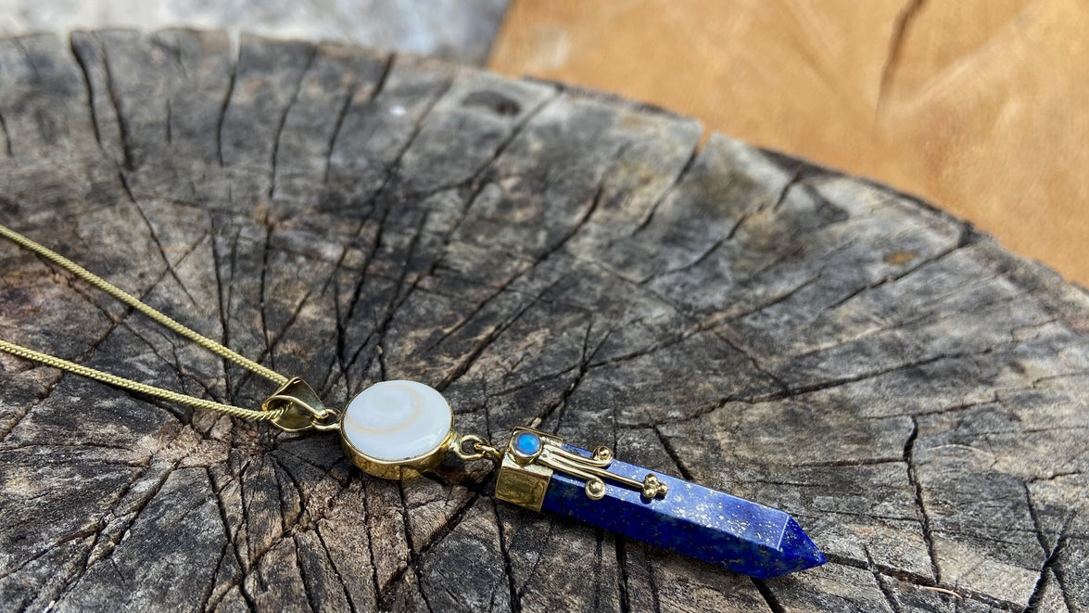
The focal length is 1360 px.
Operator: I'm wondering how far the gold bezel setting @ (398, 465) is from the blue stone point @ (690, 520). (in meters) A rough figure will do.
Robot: 0.03 meters.
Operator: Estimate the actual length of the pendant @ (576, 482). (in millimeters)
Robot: 66 millimeters.
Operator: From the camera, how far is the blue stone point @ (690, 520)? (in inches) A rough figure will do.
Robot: 6 inches.
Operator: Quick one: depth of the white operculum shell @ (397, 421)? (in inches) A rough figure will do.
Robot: 6 inches.
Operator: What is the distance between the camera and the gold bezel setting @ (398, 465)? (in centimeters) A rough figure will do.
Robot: 16 centimeters.
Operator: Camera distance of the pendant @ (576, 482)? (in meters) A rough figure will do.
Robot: 0.16 meters.
